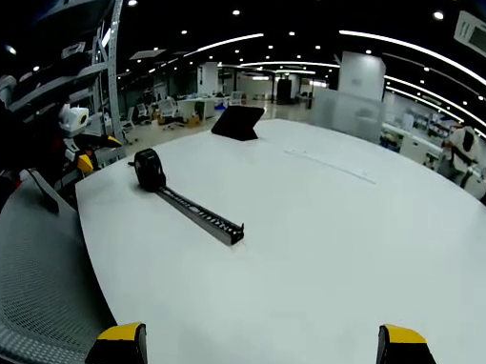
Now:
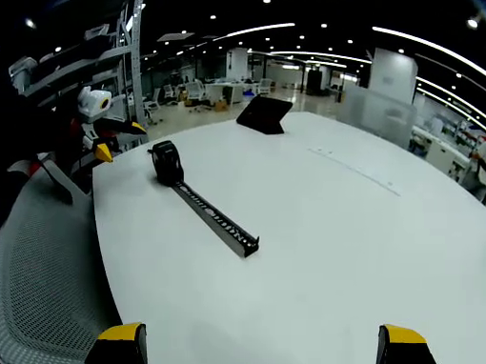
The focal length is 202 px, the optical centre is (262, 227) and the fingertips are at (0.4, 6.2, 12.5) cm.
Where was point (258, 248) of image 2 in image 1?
[243, 236]
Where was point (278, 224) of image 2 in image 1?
[261, 218]
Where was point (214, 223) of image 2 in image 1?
[200, 219]
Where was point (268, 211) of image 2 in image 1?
[249, 204]
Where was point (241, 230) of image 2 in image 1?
[226, 220]
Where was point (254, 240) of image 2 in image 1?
[239, 228]
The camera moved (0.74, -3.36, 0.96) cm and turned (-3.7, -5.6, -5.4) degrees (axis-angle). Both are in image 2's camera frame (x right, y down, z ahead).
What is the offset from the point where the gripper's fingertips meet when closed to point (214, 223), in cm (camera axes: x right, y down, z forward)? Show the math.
Match in image 1: (200, 219)
Lens distortion: small
Without the rotation = (200, 219) rotated by (3.7, 5.6, 5.4) degrees = (222, 201)
Disparity in y = 201 - 223 = -22 px
Pixels from centre = 201 - 227 = -26 px
Depth = (focal length * move down - pixels from centre * move ahead) / disparity = (202 * (-3.36) - (-26) * 0.96) / (-22) = (-678.72 - (-24.96)) / (-22) = -653.76 / (-22) = 29.7 cm
Right of the camera = (x - centre x) * depth / focal length = (214 - 262) * 29.7 / 202 = -7.1 cm
Down from the camera = (y - centre y) * depth / focal length = (223 - 227) * 29.7 / 202 = -0.6 cm
Offset = (right, down, depth) - fingertips = (-7.1, -0.6, 29.7) - (0.4, 6.2, 12.5) = (-7.5, -6.8, 17.2) cm
Would closing now pinch that exact spot? no
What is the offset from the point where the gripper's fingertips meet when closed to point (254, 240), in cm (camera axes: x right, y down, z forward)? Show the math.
Match in image 1: (239, 228)
Lens distortion: small
Without the rotation = (239, 228) rotated by (3.7, 5.6, 5.4) degrees = (259, 214)
Disparity in y = 214 - 240 = -26 px
Pixels from centre = 214 - 227 = -13 px
Depth = (focal length * move down - pixels from centre * move ahead) / disparity = (202 * (-3.36) - (-13) * 0.96) / (-26) = (-678.72 - (-12.48)) / (-26) = -666.24 / (-26) = 25.6 cm
Right of the camera = (x - centre x) * depth / focal length = (254 - 262) * 25.6 / 202 = -1.0 cm
Down from the camera = (y - centre y) * depth / focal length = (240 - 227) * 25.6 / 202 = 1.6 cm
Offset = (right, down, depth) - fingertips = (-1.0, 1.6, 25.6) - (0.4, 6.2, 12.5) = (-1.4, -4.6, 13.1) cm
Would closing now pinch that exact spot? no
